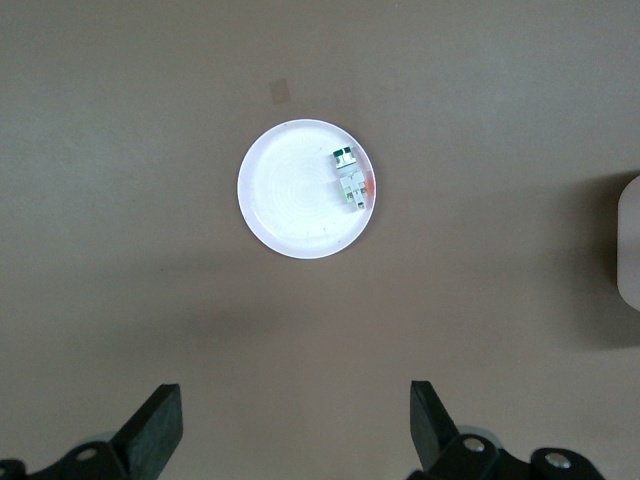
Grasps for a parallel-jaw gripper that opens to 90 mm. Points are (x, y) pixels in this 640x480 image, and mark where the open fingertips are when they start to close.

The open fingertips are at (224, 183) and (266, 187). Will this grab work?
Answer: Yes

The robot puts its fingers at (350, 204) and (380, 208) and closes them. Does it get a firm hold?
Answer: No

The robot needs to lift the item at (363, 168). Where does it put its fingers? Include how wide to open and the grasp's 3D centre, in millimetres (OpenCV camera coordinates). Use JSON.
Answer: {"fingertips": [[255, 132], [274, 153]], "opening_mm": 36, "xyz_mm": [-78, -136, 518]}

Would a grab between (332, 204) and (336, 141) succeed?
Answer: No

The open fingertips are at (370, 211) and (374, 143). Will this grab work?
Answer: No

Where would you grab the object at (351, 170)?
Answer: [[343, 144], [358, 211]]

